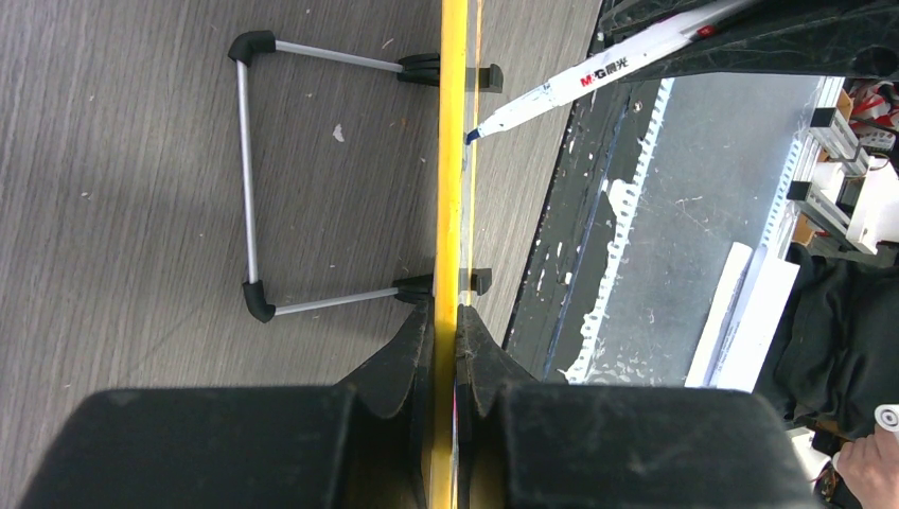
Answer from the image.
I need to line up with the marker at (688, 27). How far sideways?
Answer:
Just about 7.3 centimeters to the right.
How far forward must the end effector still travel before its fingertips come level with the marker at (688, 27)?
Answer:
Roughly 5.6 centimeters ahead of the tips.
